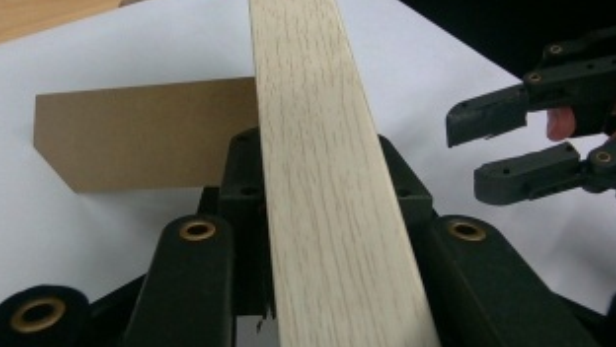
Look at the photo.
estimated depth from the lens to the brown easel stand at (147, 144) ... 24 cm.
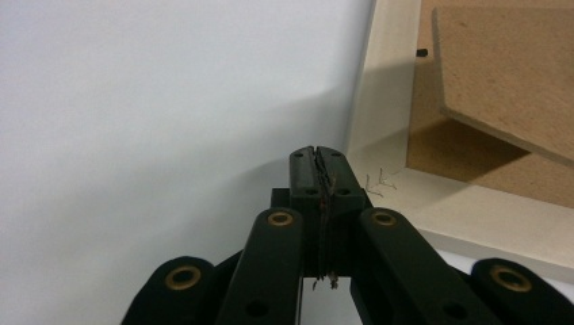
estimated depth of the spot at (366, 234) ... 6 cm.
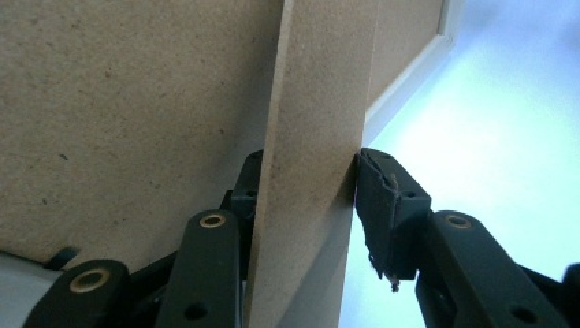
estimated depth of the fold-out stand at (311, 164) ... 8 cm.
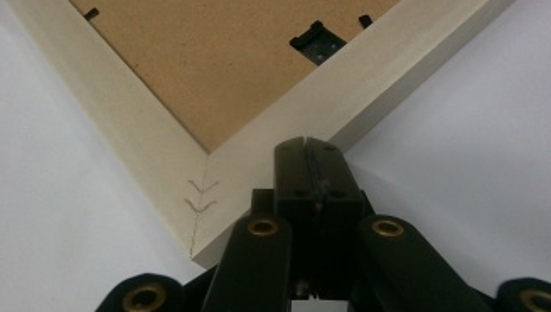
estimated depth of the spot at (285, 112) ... 14 cm.
